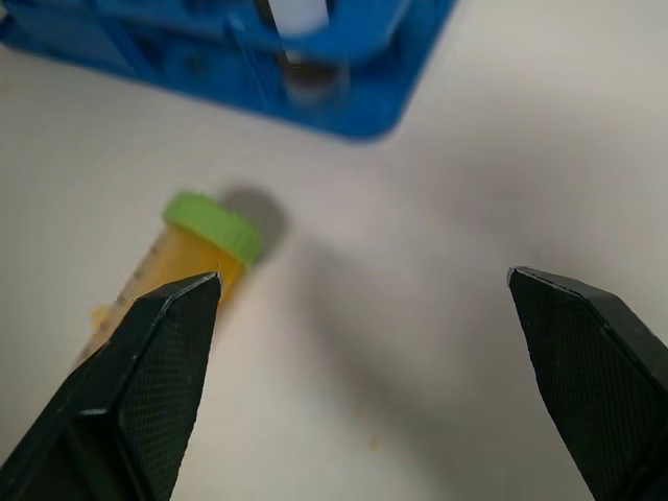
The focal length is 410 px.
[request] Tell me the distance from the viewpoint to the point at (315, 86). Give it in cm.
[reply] Maybe 16.1 cm.
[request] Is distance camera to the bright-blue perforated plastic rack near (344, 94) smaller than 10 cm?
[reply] no
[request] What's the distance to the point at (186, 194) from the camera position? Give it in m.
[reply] The point at (186, 194) sits about 0.143 m away.
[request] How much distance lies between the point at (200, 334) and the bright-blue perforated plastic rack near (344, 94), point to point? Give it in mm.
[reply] Somewhere around 123 mm.
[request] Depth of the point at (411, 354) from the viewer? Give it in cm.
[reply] Roughly 13.5 cm.
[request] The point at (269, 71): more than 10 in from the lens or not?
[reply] no
